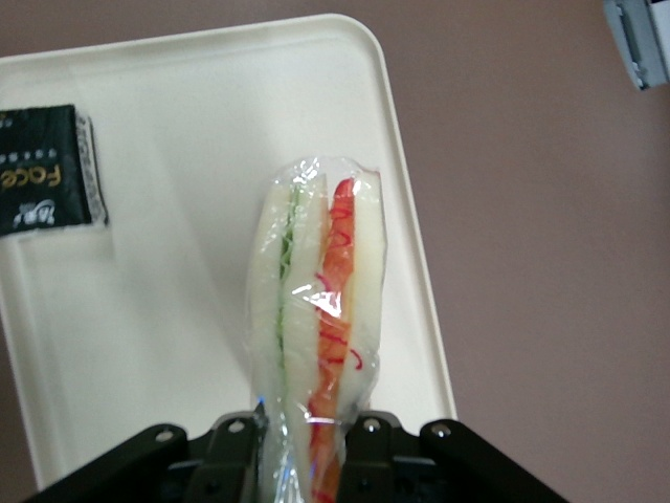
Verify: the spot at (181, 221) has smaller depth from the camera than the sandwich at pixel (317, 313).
Nope

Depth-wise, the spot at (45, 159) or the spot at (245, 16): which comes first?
The spot at (45, 159)

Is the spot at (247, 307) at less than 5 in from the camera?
Nope

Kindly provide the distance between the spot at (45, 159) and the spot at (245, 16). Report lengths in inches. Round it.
6 in

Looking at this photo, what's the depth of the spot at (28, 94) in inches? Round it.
10 in

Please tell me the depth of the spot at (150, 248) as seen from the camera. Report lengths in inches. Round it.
10 in

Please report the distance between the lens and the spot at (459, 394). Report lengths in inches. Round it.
11 in

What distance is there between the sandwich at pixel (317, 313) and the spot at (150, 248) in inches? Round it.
7 in

